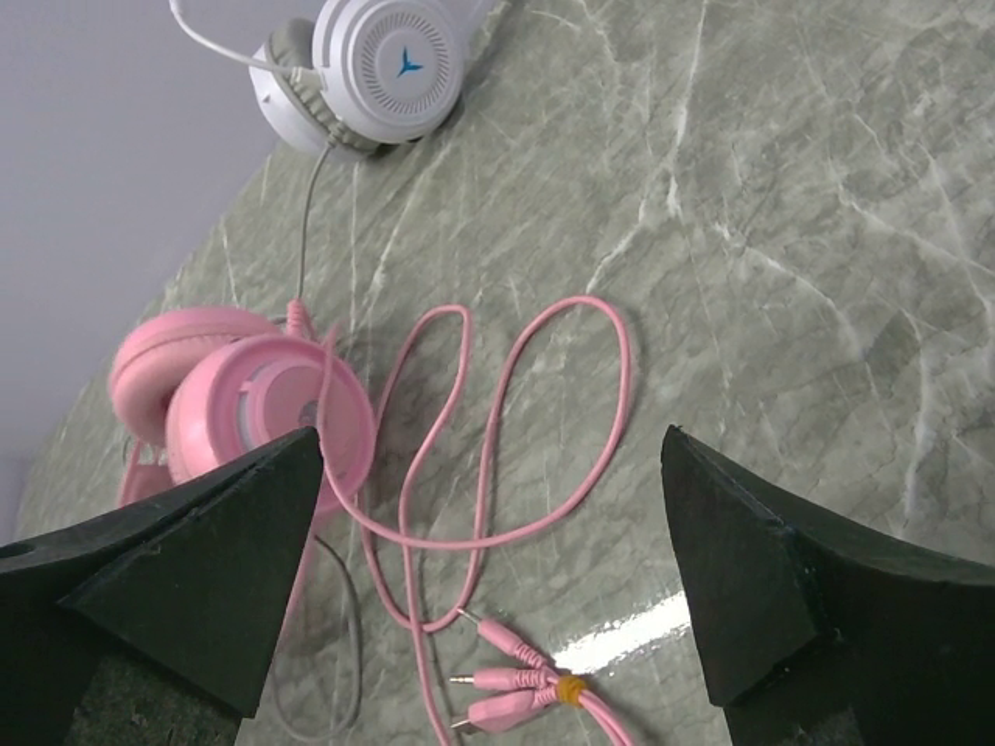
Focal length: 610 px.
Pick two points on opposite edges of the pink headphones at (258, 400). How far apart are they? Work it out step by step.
Actual size ≈ 15.1 cm
Edges: (114, 406), (368, 397)
Apparent size = sqrt((368 - 114)^2 + (406 - 397)^2) = 254 px
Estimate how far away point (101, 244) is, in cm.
65.3
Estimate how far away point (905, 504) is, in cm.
19.1
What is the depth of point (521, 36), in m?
0.399
